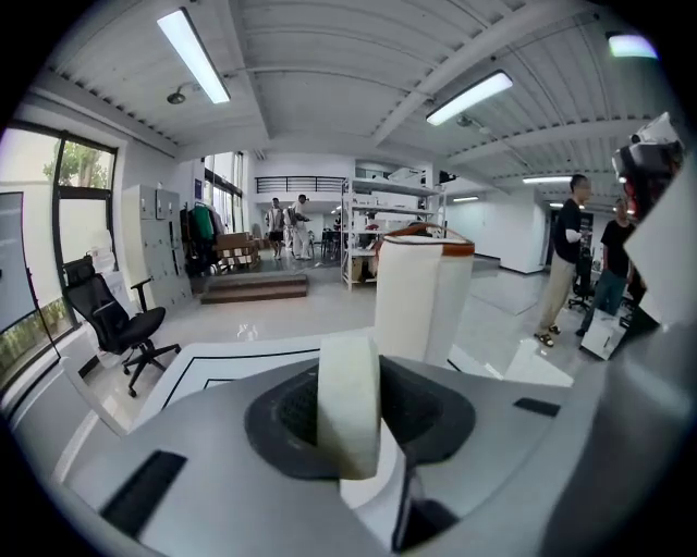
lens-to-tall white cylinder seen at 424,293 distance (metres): 0.19
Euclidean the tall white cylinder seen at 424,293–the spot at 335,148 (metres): 3.61
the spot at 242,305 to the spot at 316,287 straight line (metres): 1.30
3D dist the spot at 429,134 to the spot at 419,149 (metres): 0.60
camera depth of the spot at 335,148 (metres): 2.71
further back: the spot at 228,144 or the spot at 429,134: spot at 429,134
